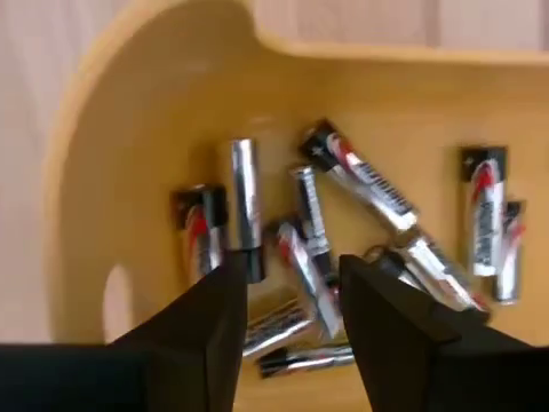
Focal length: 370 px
- If the silvery battery seen at x=506, y=293 were dragged vertically to the bottom of the photo, would the bottom-left quarter contain it?
(A) yes
(B) no
- (B)
- In a y-up frame laid over the photo, is the y component of the offset vector from the silvery battery seen at x=506, y=293 toward the small battery seen at x=200, y=205 negative or positive?
(A) negative
(B) positive
- (B)
- From the camera's view, if the gripper moved a little rightward, would the space between it and the silvery battery seen at x=506, y=293 get larger or smaller?
(A) larger
(B) smaller
- (B)
- To crop the small battery seen at x=200, y=205 out of the photo while keeping the silvery battery seen at x=506, y=293, which edge should you trim from: top or bottom?
(A) top
(B) bottom
- (A)
